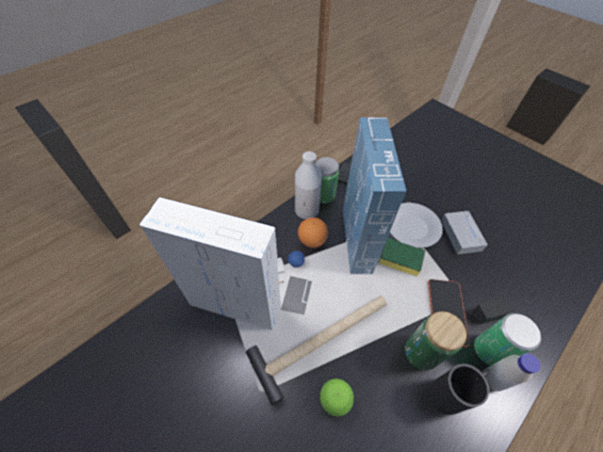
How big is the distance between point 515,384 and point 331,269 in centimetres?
41.1

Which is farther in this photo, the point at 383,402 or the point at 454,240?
the point at 454,240

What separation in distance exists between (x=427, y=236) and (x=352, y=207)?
0.237 meters

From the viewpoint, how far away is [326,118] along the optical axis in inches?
98.20

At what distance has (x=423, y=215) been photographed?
2.919ft

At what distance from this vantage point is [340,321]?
2.301ft

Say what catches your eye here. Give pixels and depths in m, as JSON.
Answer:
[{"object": "box", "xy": [464, 233], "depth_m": 0.833}, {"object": "can", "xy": [508, 339], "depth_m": 0.591}, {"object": "jar", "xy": [435, 341], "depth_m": 0.565}]

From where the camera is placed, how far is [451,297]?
755mm

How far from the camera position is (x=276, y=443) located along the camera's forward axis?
594 millimetres

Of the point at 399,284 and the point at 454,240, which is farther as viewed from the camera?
the point at 454,240

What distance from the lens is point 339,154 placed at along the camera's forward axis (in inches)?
89.06

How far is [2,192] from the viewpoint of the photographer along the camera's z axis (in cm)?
201.7

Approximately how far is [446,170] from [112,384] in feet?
3.247

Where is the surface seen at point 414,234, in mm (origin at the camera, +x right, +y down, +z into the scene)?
(288, 21, 860)

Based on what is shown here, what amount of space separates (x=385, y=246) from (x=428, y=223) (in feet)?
0.520

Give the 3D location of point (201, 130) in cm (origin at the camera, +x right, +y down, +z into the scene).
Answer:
(-71.3, -67.9, 238.7)

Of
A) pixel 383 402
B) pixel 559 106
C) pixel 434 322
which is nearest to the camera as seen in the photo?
pixel 434 322

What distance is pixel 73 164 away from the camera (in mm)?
1423
